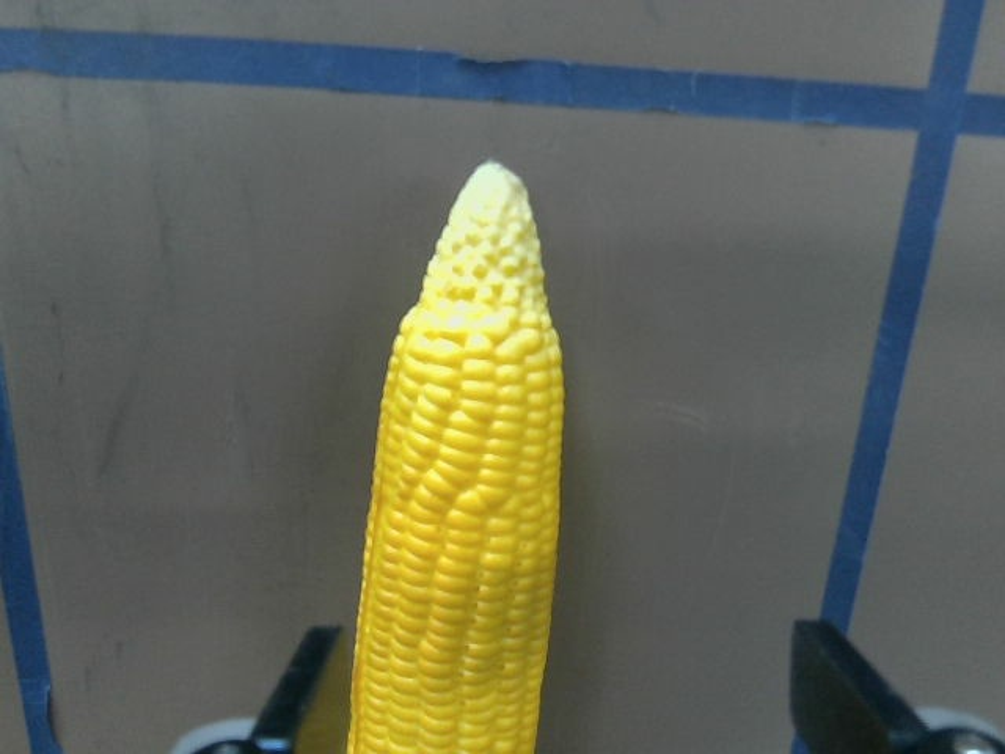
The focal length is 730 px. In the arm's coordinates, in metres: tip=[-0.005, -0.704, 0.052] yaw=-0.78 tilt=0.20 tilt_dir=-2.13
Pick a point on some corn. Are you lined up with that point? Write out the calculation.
Corn: pixel (462, 525)
Going straight down, the gripper lands at: (556, 608)
Error right in the image ≈ -0.021 m
Error up in the image ≈ 0.027 m
Image right, in the arm's axes = (cos(yaw), sin(yaw)) = (cos(-0.78), sin(-0.78)) = (0.711, -0.703)
Image up, in the arm's axes = (-sin(yaw), cos(yaw)) = (0.703, 0.711)
Move = error right · image right + error up · image up = -0.021 · (0.711, -0.703) + 0.027 · (0.703, 0.711) = (0.004, 0.034) m
Goal = tip + move = (-0.005, -0.704) + (0.004, 0.034) = (-0.001, -0.670) m
Distance to move = √(0.004² + 0.034²) = 0.034 m
Lined up (within 0.02 m)? 0.034 ≥ 0.02, so no
